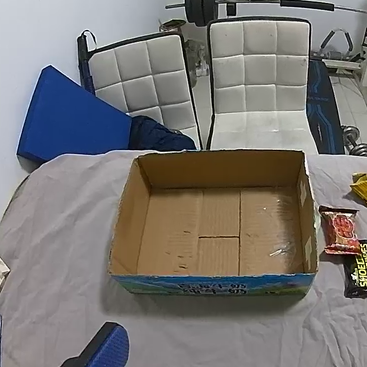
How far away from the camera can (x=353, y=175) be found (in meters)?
0.600

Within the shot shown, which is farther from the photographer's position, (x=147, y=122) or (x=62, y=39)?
(x=147, y=122)

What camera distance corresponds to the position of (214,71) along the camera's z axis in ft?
3.765

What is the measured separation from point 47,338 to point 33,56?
2.494 feet

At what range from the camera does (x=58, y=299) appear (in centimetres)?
54.6

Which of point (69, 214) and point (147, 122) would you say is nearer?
point (69, 214)

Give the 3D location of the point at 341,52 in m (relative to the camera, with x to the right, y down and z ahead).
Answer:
(1.134, -1.066, 1.979)

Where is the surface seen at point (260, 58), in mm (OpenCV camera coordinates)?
(274, -496, 1092)

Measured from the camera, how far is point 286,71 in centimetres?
111.0

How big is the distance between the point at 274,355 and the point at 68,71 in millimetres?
1047

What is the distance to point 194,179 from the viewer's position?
0.634 meters

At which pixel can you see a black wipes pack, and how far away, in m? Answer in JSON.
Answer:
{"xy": [366, 268], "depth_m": 0.457}

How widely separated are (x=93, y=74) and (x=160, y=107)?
300 millimetres

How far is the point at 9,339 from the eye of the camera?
50.7cm

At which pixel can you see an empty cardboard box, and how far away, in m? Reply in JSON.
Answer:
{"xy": [129, 216], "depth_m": 0.559}

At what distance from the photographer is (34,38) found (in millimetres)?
784

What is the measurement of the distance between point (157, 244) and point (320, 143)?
1.248 metres

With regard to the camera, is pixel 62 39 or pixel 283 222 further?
pixel 62 39

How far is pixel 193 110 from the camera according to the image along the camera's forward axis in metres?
1.217
